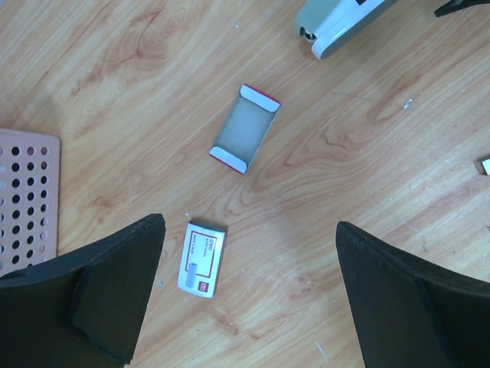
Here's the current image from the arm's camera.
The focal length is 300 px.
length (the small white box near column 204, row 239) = 0.071 m
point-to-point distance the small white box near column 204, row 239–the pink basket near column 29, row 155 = 0.189 m
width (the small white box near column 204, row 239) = 0.038 m
